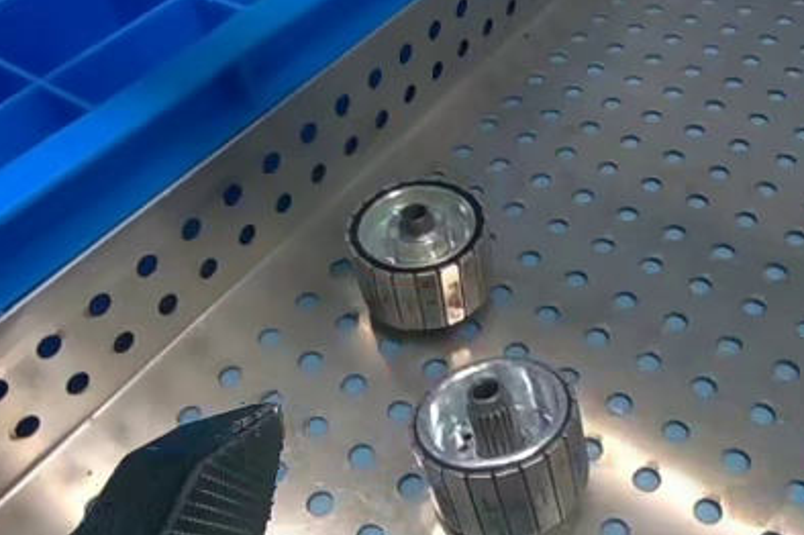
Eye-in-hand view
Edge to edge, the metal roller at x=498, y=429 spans 3.9 cm.
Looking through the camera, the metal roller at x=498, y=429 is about 19.3 cm away.
